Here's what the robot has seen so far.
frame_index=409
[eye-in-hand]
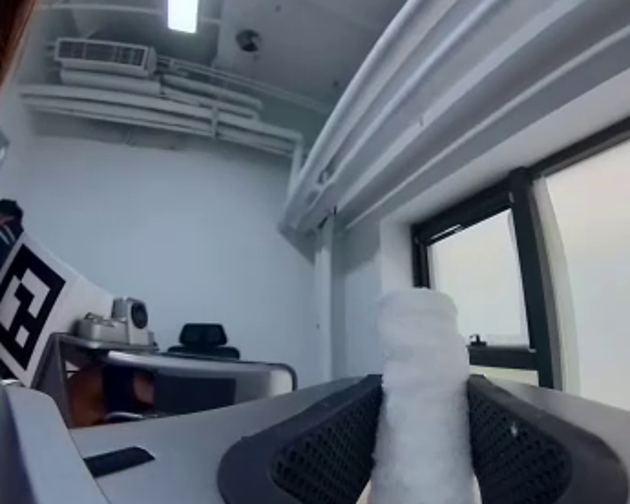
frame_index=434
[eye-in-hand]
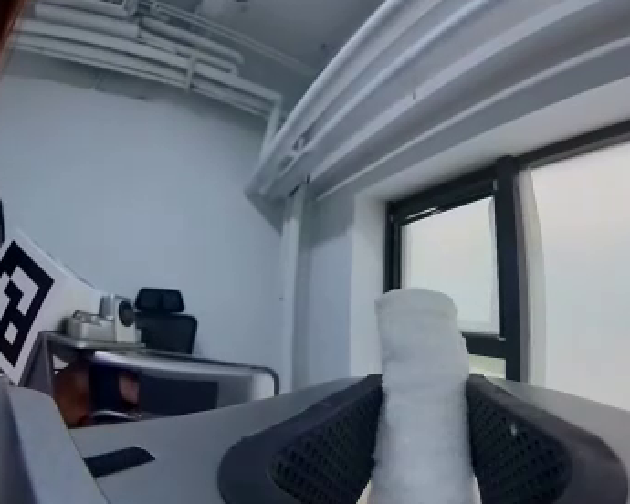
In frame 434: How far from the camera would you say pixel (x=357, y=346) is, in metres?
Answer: 1.63
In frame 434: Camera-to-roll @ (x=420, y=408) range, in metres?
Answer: 0.09
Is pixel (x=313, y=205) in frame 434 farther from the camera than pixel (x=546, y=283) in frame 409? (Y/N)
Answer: Y
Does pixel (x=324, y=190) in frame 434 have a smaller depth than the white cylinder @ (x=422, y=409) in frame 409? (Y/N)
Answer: N
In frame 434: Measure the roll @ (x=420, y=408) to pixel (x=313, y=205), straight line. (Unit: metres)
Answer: 2.33
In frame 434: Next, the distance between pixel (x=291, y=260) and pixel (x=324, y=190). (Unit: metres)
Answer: 0.61
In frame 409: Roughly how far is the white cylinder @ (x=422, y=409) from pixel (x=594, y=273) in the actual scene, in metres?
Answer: 1.16
